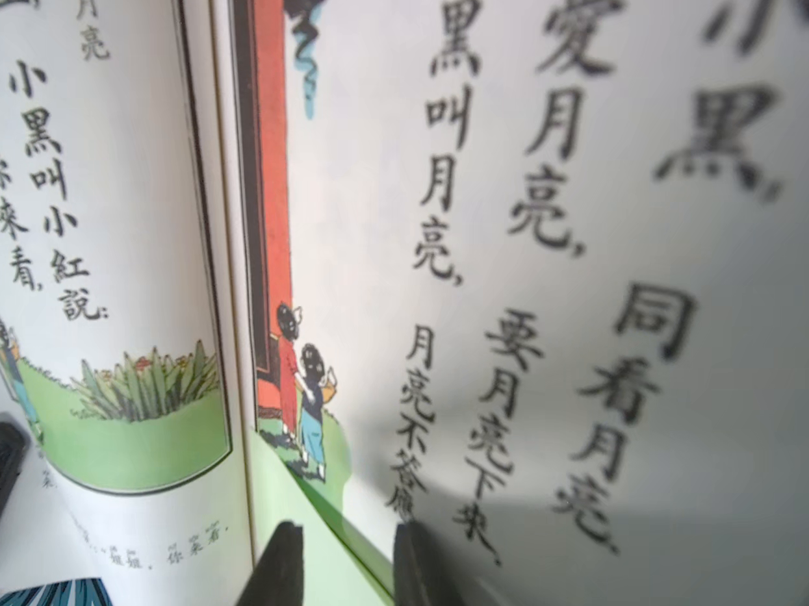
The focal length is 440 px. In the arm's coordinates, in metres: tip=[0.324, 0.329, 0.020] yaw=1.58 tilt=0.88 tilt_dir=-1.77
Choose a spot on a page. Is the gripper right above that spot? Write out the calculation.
Page: at (607, 196)
Spot straight below the gripper: (377, 525)
Gap right in the picture: about 0.038 m
Gap up in the picture: about 0.072 m
Picture right, in the arm's axes = (cos(yaw), sin(yaw)) = (cos(1.58), sin(1.58)) = (-0.009, 1.000)
Picture up, in the arm's axes = (-sin(yaw), cos(yaw)) = (-1.000, -0.009)
Move = gap right * picture right + gap up * picture up = 0.038 * (-0.009, 1.000) + 0.072 * (-1.000, -0.009) = (-0.072, 0.037) m
Target = tip + move = (0.324, 0.329) + (-0.072, 0.037) = (0.252, 0.366) m
Length of the move = sqrt((-0.072)^2 + 0.037^2) = 0.081 m
Lined up (within 0.02 m)? 0.081 >= 0.02, so no
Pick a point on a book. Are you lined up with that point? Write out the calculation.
Book: at (477, 226)
Spot straight below the gripper: (377, 525)
Gap right in the picture: about 0.022 m
Gap up in the picture: about 0.067 m
Picture right, in the arm's axes = (cos(yaw), sin(yaw)) = (cos(1.58), sin(1.58)) = (-0.009, 1.000)
Picture up, in the arm's axes = (-sin(yaw), cos(yaw)) = (-1.000, -0.009)
Move = gap right * picture right + gap up * picture up = 0.022 * (-0.009, 1.000) + 0.067 * (-1.000, -0.009) = (-0.067, 0.021) m
Target = tip + move = (0.324, 0.329) + (-0.067, 0.021) = (0.257, 0.350) m
Length of the move = sqrt((-0.067)^2 + 0.021^2) = 0.070 m
Lined up (within 0.02 m)? 0.070 >= 0.02, so no
